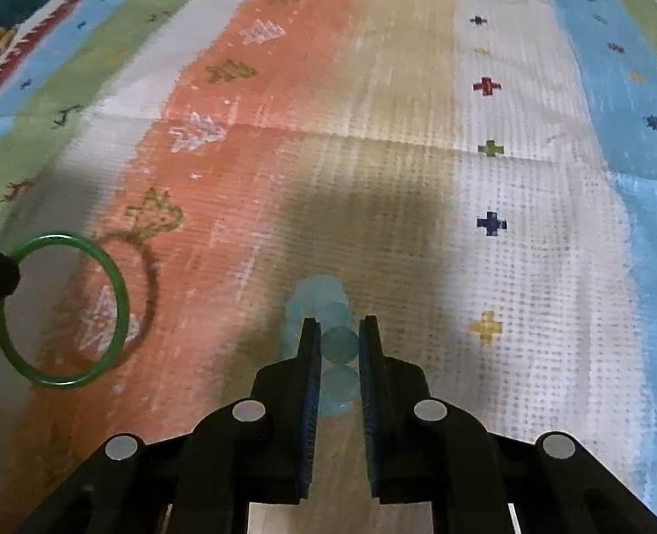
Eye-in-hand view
1. i need the depth for pixel x=381, y=96
approx. 0.259 m
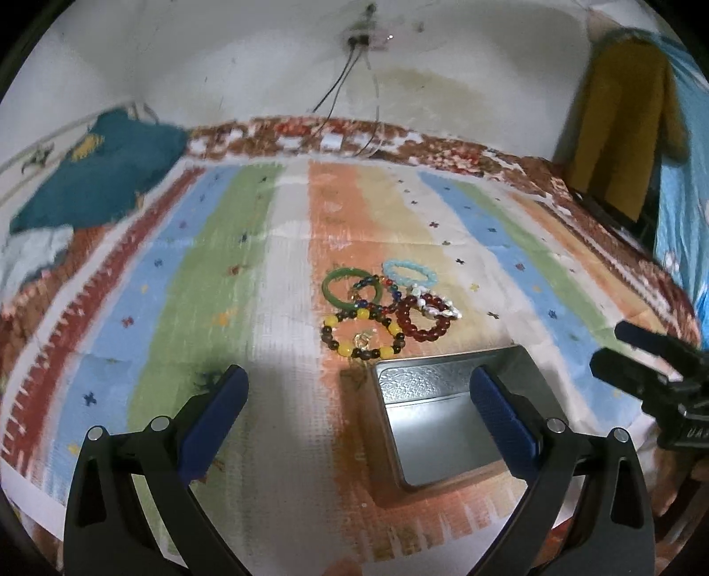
2. i need the depth for pixel x=377, y=422
approx. 0.156 m
